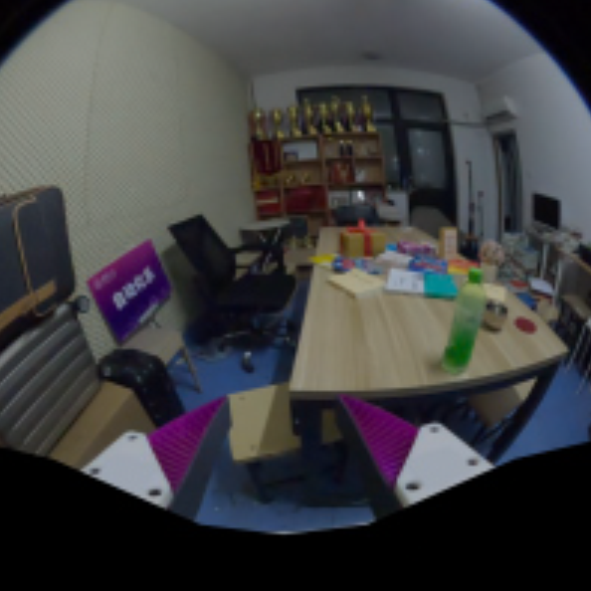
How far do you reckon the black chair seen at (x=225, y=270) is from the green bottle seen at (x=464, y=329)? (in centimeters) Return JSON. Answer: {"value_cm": 166.7}
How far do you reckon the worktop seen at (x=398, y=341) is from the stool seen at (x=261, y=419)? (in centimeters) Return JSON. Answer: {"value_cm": 58.1}
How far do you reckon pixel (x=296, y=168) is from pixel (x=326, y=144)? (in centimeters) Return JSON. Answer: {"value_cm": 53.6}
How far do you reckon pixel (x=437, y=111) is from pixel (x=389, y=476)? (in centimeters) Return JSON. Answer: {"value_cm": 431.5}
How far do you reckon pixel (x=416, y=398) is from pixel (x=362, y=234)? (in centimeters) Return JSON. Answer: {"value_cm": 85.0}
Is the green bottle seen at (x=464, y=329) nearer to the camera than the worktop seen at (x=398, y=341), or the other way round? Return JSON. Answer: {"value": "green bottle"}
